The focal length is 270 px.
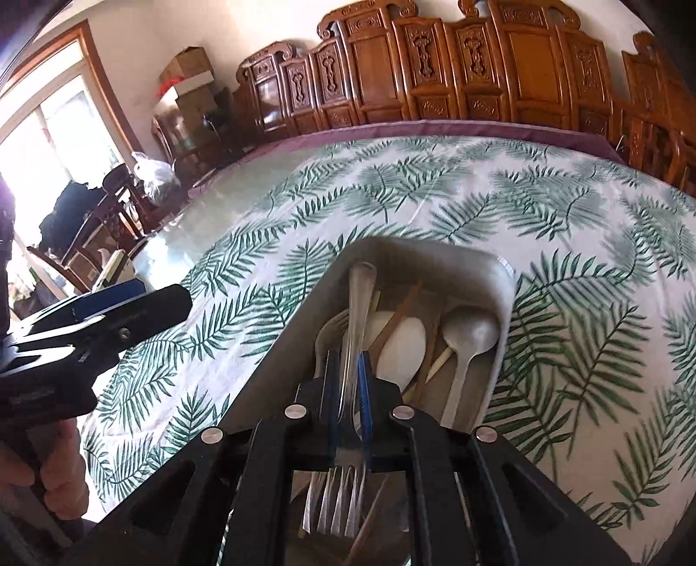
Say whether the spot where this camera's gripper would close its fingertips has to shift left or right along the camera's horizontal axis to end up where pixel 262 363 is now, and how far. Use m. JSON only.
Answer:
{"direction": "left", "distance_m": 0.050}

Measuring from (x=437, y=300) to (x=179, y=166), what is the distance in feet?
5.588

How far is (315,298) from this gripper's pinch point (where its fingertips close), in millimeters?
62

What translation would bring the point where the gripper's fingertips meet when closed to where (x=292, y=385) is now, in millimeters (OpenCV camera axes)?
(-37, 25, 41)

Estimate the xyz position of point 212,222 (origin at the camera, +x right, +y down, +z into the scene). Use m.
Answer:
(-0.272, -0.144, 0.481)

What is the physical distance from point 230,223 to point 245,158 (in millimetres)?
1185

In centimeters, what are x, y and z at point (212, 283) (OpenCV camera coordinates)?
(-17.7, -1.4, 32.3)

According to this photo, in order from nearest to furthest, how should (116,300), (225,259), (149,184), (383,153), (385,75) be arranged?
(116,300)
(225,259)
(383,153)
(385,75)
(149,184)

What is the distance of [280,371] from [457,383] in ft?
0.369

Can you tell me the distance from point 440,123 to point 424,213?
0.830 meters

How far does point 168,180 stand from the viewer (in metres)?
1.333

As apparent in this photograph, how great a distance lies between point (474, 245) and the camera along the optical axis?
231 mm

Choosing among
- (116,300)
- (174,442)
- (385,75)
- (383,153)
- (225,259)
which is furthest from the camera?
(385,75)

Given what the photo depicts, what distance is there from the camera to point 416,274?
0.652 feet

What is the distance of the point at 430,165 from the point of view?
0.366m

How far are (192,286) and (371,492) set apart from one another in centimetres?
34.3

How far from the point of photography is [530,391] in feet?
0.441

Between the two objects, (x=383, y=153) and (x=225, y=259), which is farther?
(x=383, y=153)

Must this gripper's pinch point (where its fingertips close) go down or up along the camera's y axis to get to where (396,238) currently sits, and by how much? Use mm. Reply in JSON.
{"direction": "up", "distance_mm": 77}

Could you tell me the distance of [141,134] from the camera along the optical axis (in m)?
1.268

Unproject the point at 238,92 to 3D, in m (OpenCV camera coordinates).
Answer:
(-0.721, -1.345, 1.303)

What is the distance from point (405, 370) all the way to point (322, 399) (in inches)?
3.26

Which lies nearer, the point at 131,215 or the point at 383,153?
the point at 383,153

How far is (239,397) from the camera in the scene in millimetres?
135

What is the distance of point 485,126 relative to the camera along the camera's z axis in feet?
2.365

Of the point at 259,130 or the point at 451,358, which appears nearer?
the point at 451,358

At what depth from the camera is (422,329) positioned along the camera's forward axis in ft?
0.578
